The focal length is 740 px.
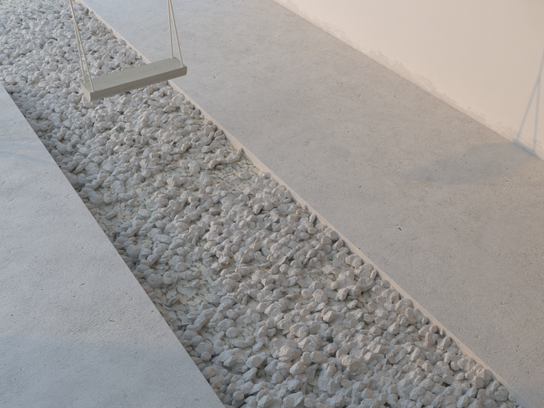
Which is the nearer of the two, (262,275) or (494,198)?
(262,275)

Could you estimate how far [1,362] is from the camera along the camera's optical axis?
2.40 meters

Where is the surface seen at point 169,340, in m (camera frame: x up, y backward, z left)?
(-0.46, -2.45, 0.35)

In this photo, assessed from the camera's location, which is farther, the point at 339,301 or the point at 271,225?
the point at 271,225

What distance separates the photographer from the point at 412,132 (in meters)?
3.63

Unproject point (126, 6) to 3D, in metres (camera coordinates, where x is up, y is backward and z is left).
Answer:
(1.33, -5.16, 0.99)

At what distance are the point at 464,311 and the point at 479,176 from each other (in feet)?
2.93

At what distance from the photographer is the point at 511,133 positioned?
3.51 m

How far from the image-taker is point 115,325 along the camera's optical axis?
8.27ft

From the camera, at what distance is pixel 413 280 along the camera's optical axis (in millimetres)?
2737

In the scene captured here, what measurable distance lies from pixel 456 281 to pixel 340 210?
627mm

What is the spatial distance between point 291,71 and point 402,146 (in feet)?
3.28

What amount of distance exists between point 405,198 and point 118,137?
1.49 m

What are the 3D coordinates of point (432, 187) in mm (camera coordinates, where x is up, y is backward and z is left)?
(70, -3232, -704)

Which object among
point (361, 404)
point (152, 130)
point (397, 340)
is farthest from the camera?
point (152, 130)

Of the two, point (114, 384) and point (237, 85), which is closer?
point (114, 384)

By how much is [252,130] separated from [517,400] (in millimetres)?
1946

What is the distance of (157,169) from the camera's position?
3.51m

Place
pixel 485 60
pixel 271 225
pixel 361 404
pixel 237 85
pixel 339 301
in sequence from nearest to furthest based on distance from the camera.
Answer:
pixel 361 404 < pixel 339 301 < pixel 271 225 < pixel 485 60 < pixel 237 85

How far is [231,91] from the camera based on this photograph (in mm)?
4066

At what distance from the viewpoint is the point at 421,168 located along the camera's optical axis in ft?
11.0

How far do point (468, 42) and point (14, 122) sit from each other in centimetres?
226

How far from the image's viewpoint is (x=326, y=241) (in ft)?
9.78
